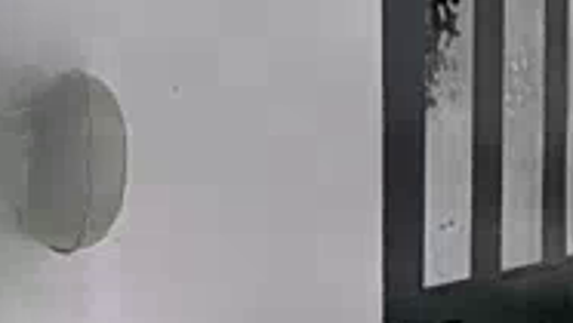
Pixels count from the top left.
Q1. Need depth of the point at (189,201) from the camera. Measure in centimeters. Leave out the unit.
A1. 36.3

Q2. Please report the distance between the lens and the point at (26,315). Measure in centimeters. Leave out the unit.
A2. 27.8

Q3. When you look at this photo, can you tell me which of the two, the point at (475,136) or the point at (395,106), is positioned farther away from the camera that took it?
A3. point at (475,136)

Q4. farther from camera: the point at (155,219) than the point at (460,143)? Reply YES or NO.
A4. NO

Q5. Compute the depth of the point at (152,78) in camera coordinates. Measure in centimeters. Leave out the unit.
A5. 34.5

